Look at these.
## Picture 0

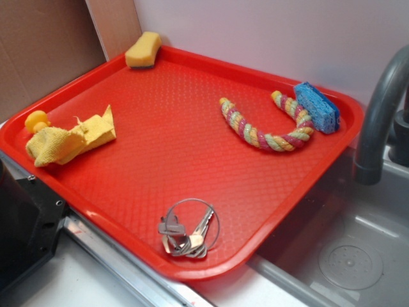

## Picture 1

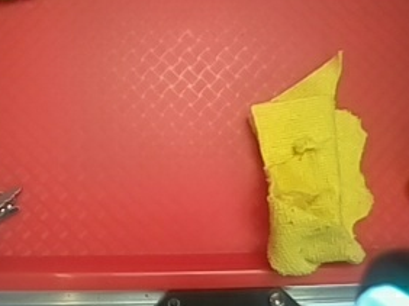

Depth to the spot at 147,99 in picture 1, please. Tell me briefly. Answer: Around 29.7 cm.
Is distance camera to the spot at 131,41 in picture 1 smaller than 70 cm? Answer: Yes
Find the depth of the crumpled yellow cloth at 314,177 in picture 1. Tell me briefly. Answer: Somewhere near 28.2 cm.
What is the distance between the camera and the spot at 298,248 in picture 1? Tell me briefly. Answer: 27.2 cm or so.
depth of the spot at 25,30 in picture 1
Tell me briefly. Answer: It's roughly 29.8 cm from the lens.
